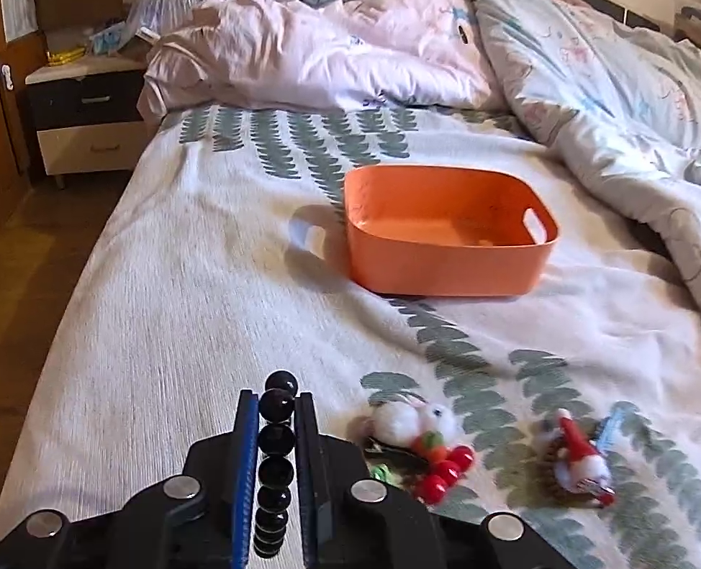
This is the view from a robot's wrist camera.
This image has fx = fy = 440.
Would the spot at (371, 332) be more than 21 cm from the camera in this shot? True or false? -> true
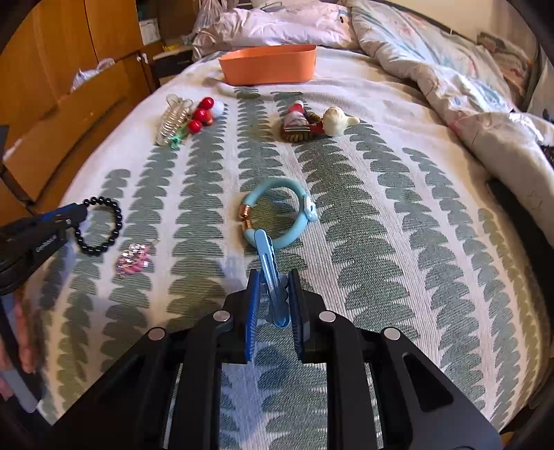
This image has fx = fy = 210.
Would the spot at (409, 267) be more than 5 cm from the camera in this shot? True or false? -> true
